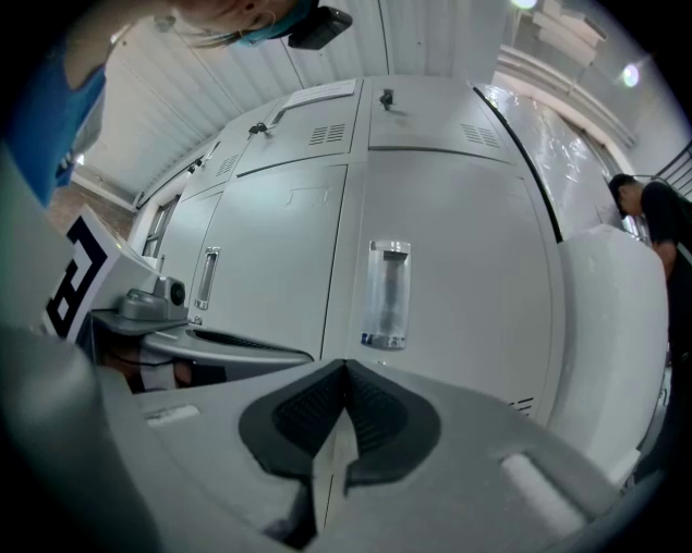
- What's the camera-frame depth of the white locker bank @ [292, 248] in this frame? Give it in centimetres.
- I'd estimate 21.5 centimetres.
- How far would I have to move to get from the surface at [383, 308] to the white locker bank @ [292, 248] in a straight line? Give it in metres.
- My estimate is 0.140 metres.
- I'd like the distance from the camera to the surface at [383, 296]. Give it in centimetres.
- Around 17.5 centimetres.
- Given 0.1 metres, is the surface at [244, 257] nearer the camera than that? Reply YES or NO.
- NO
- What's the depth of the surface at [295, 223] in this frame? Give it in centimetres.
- Close to 22.4 centimetres.
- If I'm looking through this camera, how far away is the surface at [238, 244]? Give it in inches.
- It's about 9.5 inches away.
